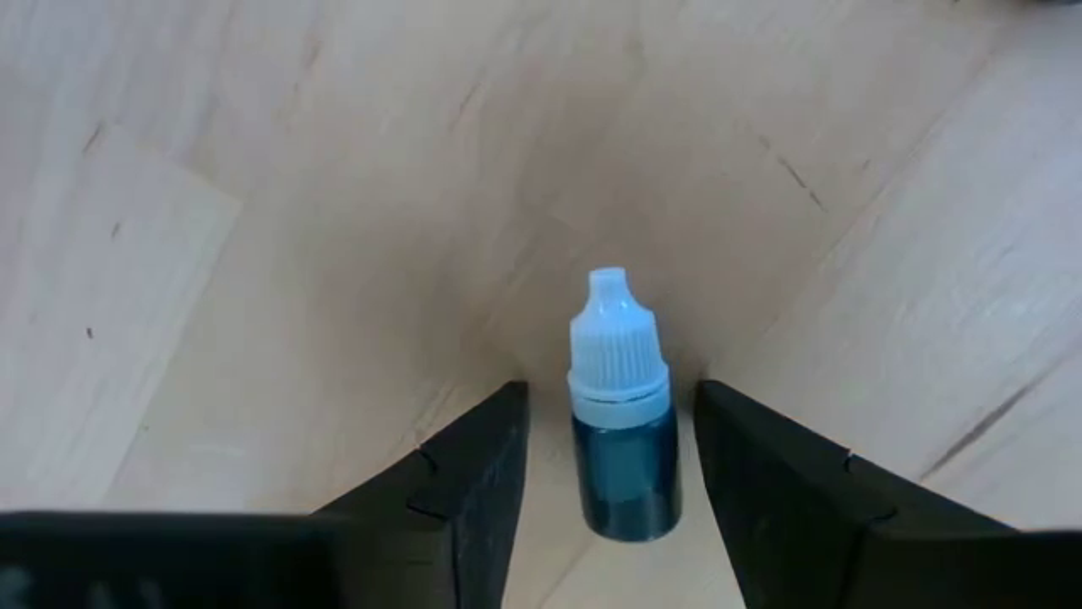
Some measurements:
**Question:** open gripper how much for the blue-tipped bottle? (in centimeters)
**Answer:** ~1.9 cm

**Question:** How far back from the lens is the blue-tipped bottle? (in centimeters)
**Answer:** ~10.0 cm

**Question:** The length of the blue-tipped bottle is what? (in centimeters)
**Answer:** ~5.3 cm

